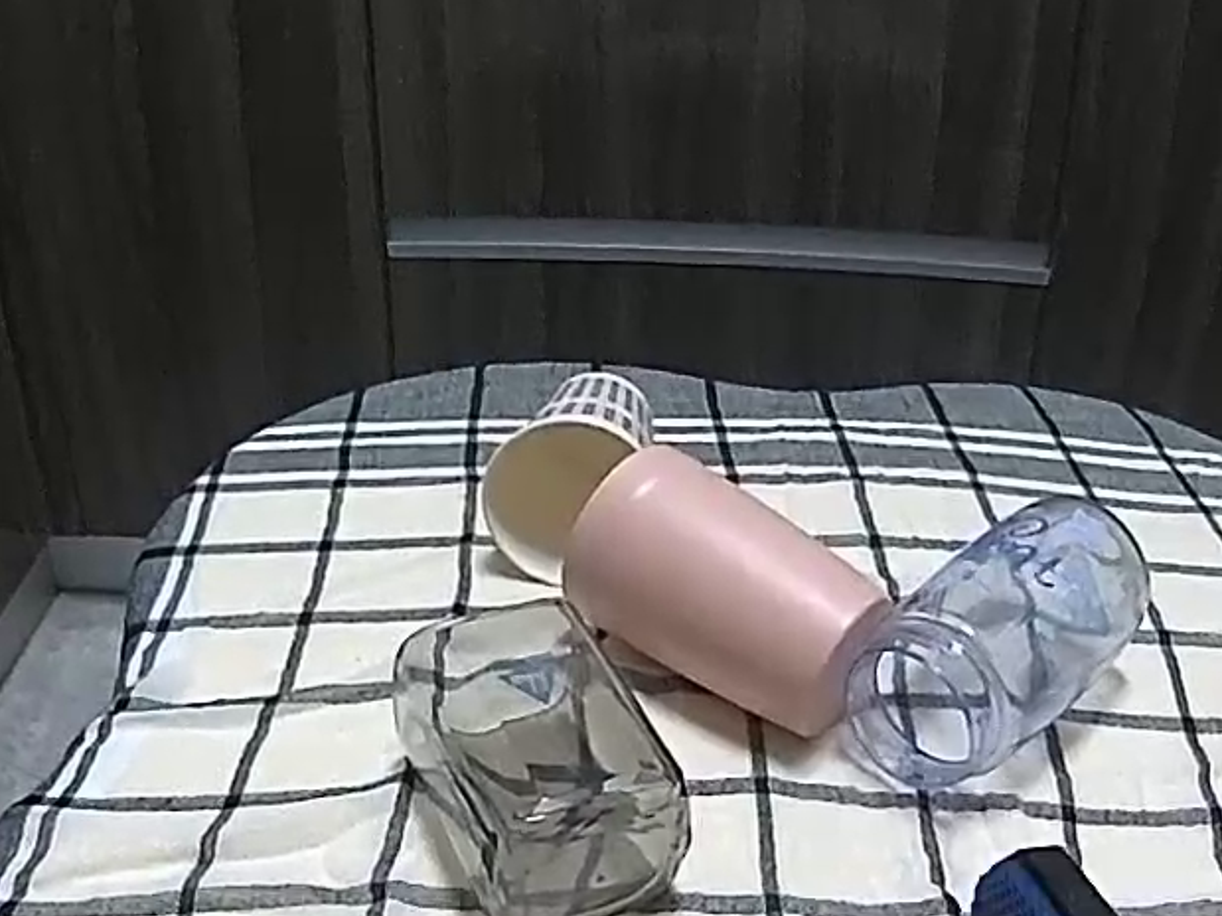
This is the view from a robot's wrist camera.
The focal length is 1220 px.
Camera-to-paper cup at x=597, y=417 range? 0.484m or so.
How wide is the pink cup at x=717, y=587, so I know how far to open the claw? Best guess: 0.066m.
